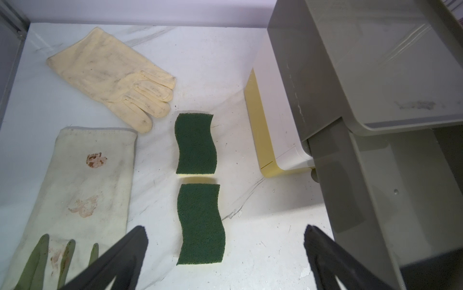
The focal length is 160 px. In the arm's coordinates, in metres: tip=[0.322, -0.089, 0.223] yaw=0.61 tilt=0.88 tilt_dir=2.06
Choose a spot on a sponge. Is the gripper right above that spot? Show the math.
Sponge: at (203, 232)
Going straight down, the gripper lands at: (212, 223)
Error right in the image ≈ -0.014 m
Error up in the image ≈ -0.011 m
Image right, in the arm's axes = (cos(yaw), sin(yaw)) = (cos(0.61), sin(0.61)) = (0.820, 0.573)
Image up, in the arm's axes = (-sin(yaw), cos(yaw)) = (-0.573, 0.820)
Move = error right * image right + error up * image up = -0.014 * (0.820, 0.573) + (-0.011) * (-0.573, 0.820) = (-0.005, -0.017) m
Target = tip + move = (0.322, -0.089) + (-0.005, -0.017) = (0.317, -0.106) m
Distance to move = sqrt((-0.005)^2 + (-0.017)^2) = 0.018 m
Lined up (within 0.02 m)? 0.018 < 0.02, so yes
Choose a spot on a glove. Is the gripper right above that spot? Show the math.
Glove: at (98, 64)
Going straight down, the gripper lands at: (212, 223)
Error right in the image ≈ -0.248 m
Error up in the image ≈ 0.289 m
Image right, in the arm's axes = (cos(yaw), sin(yaw)) = (cos(0.61), sin(0.61)) = (0.820, 0.573)
Image up, in the arm's axes = (-sin(yaw), cos(yaw)) = (-0.573, 0.820)
Move = error right * image right + error up * image up = -0.248 * (0.820, 0.573) + 0.289 * (-0.573, 0.820) = (-0.369, 0.095) m
Target = tip + move = (0.322, -0.089) + (-0.369, 0.095) = (-0.047, 0.006) m
Distance to move = sqrt((-0.369)^2 + 0.095^2) = 0.381 m
Lined up (within 0.02 m)? 0.381 >= 0.02, so no
